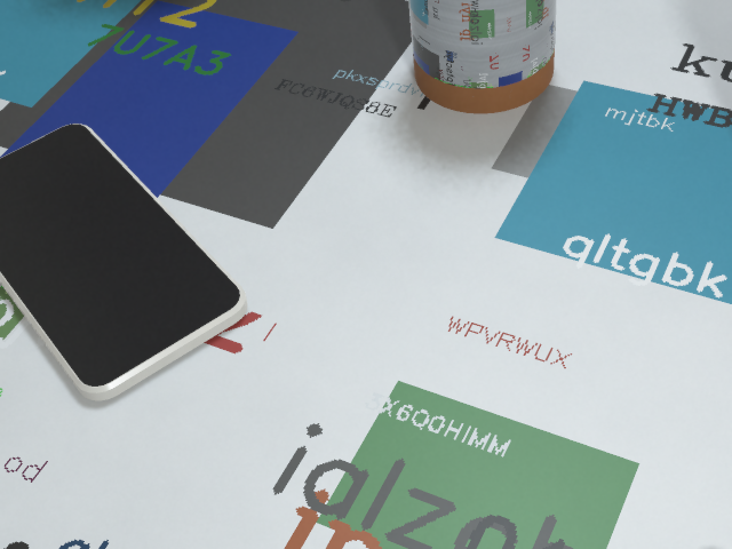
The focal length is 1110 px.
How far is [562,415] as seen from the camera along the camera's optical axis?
15.78 inches

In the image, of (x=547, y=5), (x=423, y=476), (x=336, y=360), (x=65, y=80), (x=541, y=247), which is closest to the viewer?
(x=423, y=476)

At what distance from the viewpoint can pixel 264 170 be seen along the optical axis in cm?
50.6

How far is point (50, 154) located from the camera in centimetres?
51.5

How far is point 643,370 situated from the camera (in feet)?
1.348

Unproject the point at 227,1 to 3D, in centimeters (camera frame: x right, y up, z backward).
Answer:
(-7.6, 14.8, -60.2)

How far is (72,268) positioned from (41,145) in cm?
8.6

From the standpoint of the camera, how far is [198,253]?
0.463m

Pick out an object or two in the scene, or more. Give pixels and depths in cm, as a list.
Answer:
- phone [104,264]: 46.4 cm

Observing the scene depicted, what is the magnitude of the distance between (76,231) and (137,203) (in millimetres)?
29

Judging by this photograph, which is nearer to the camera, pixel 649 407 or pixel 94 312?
pixel 649 407

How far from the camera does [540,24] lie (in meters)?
0.493

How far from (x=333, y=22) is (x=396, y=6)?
0.035 m

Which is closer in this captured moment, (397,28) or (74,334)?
(74,334)

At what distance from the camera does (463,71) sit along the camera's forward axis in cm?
50.2

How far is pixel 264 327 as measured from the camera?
0.443 metres

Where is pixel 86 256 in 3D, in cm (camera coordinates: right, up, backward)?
(-11.8, 0.7, -46.8)

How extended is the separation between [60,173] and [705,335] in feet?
0.953
